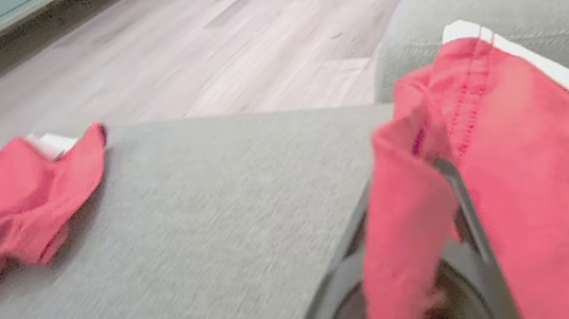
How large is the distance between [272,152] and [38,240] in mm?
135

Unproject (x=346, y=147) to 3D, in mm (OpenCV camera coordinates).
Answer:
(38, -7, 325)

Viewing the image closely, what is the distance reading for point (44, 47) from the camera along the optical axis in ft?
7.589

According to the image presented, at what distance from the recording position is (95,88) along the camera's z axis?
172.9cm

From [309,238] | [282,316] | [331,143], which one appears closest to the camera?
[282,316]

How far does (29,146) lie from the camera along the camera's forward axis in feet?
1.444

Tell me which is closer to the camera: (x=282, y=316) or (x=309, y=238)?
(x=282, y=316)

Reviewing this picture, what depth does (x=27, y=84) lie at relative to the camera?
1.989 meters

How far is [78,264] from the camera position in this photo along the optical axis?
32.0cm

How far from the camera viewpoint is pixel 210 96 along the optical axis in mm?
1387

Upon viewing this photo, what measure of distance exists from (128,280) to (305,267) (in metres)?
0.097

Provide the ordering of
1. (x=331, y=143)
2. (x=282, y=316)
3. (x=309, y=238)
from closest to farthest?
(x=282, y=316), (x=309, y=238), (x=331, y=143)

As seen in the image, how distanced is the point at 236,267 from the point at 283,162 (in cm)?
9.0

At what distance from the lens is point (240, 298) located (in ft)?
0.811

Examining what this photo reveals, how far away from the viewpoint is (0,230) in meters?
0.323

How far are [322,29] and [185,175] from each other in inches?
47.78

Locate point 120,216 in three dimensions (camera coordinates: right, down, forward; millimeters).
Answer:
(-95, 34, 347)

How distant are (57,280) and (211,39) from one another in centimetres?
149.4

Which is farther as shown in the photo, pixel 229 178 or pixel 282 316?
pixel 229 178

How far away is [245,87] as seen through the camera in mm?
1369

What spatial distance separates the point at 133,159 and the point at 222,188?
11.1 cm

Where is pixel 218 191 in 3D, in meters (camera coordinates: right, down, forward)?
(-0.038, 0.019, 0.333)
